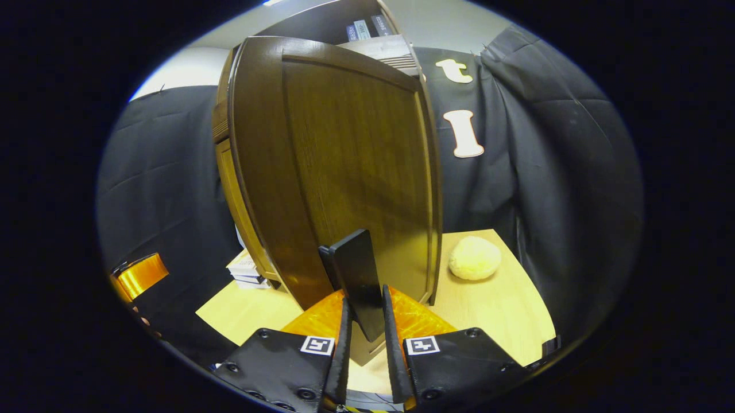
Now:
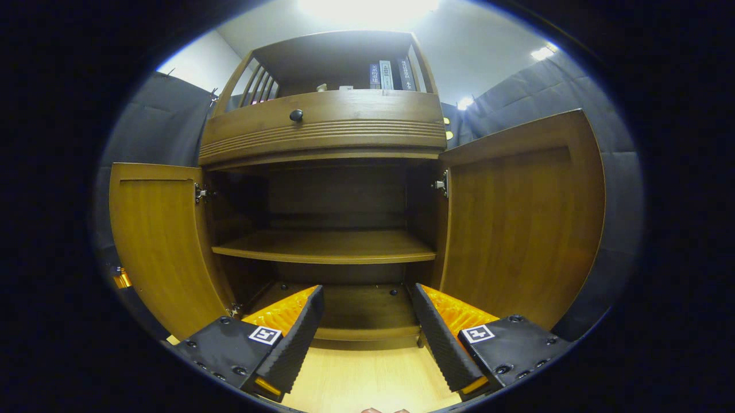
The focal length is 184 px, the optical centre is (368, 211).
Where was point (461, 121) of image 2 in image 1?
[479, 66]
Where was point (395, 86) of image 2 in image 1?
[374, 38]
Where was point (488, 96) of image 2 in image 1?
[496, 43]
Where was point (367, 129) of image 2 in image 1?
hidden
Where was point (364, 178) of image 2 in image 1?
hidden
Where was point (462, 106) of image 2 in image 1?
[476, 53]
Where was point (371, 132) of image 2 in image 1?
hidden
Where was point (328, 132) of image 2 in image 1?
hidden
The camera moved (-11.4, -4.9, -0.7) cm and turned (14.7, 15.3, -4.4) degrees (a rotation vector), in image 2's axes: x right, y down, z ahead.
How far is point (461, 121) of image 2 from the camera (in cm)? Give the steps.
In image 1: (479, 66)
Lens distortion: too large to triangulate
Depth ≈ 106.2 cm
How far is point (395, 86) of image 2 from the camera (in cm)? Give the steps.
In image 1: (374, 38)
Lens distortion: too large to triangulate
Depth ≈ 41.1 cm
